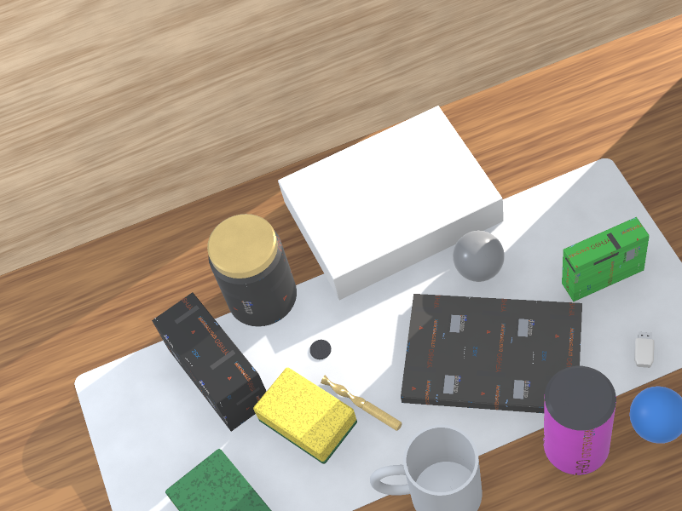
[INFO] the point at (x=644, y=108) or the can at (x=578, y=419) in front: the can at (x=578, y=419)
[INFO] viewer distance to the coin at (x=320, y=349): 1.30 metres
[INFO] measured depth of the book at (x=488, y=351): 1.26 metres
[INFO] the point at (x=586, y=251) compared to the point at (x=17, y=171), nearer: the point at (x=586, y=251)
[INFO] the point at (x=339, y=43) range from camera: 1.53 metres
